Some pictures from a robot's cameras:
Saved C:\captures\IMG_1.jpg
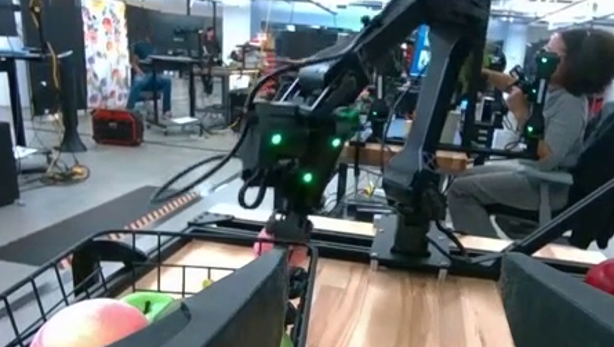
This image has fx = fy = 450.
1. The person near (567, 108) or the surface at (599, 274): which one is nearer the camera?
The surface at (599, 274)
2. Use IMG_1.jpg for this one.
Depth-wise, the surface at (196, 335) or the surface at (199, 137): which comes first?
The surface at (196, 335)
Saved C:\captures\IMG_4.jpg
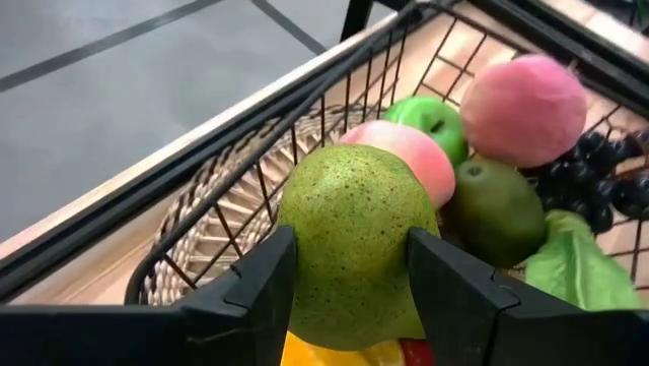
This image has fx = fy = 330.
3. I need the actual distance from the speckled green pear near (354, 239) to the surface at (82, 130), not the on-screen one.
Approx. 150.7 cm
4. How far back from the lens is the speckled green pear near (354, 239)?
Approx. 10.0 cm
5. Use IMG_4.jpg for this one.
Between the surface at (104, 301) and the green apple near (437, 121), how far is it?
Approx. 28.3 cm
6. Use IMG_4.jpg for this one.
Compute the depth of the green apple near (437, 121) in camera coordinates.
Approx. 25.7 cm
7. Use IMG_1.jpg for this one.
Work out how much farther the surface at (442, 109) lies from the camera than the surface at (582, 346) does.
Approx. 50.4 cm
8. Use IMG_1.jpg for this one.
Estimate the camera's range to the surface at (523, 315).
Approx. 8.8 cm
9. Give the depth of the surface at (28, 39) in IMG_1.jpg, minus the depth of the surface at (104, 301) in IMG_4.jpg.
387.4 cm
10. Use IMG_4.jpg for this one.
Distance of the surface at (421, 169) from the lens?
Approx. 19.1 cm
